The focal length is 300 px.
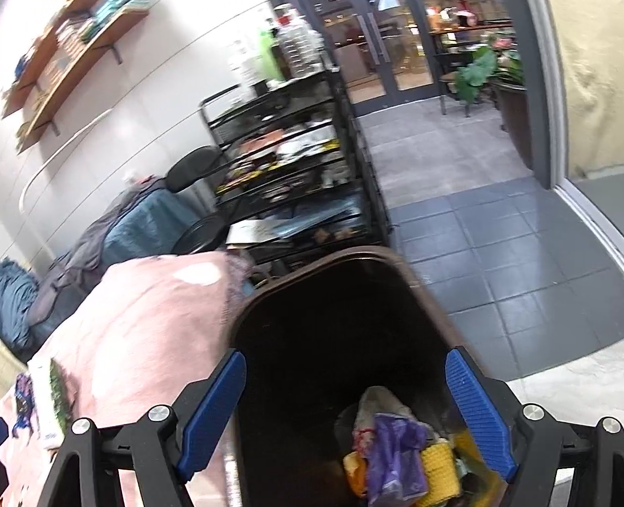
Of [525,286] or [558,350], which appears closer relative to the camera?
[558,350]

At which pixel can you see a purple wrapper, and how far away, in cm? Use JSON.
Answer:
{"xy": [397, 458], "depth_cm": 32.0}

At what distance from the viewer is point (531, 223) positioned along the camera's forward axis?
1.087 metres

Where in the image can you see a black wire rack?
(301, 162)

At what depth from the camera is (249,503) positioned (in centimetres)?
16.9

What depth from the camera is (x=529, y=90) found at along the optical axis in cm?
97.0

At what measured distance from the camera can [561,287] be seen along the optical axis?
79.3cm

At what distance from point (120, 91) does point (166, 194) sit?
62.8 centimetres

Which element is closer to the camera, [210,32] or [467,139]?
[210,32]

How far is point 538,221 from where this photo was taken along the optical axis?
1.071 m

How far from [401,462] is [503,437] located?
1.136 feet

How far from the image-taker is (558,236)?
3.122 feet

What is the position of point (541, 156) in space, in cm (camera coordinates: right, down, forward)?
(110.1, -50.7, 111.6)

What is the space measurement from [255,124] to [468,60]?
130.27 inches

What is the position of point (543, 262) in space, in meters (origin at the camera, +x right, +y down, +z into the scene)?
(0.876, 0.020, 0.910)

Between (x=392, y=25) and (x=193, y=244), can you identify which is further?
(x=392, y=25)

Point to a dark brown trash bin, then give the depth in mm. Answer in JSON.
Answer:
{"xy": [262, 300], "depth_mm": 340}

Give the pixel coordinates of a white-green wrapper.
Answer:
(52, 398)

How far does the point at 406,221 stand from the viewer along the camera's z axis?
150.6 cm

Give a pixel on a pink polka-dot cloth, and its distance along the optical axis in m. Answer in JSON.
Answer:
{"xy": [144, 310], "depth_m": 0.317}

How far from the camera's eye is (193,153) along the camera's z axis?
1.217 metres

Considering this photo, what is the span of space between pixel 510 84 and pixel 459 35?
8.094ft
